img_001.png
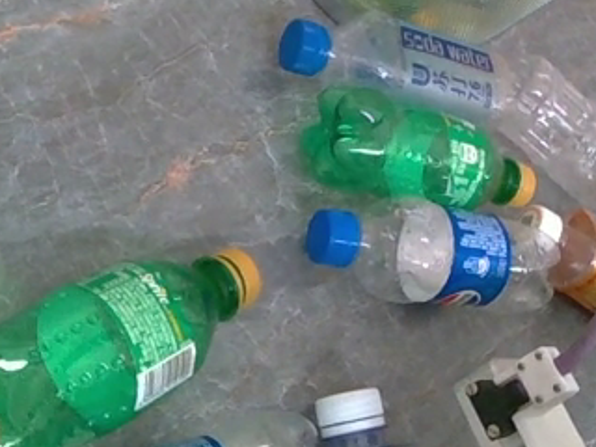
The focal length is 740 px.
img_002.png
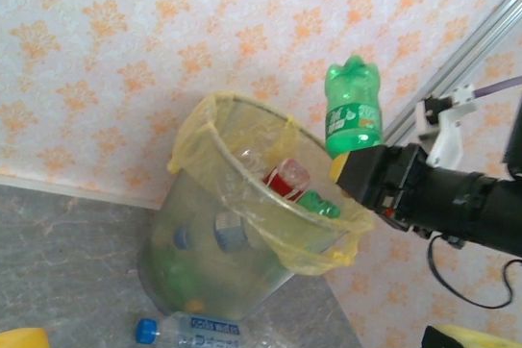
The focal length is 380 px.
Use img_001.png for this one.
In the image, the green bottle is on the left.
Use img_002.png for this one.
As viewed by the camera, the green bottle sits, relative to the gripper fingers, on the right.
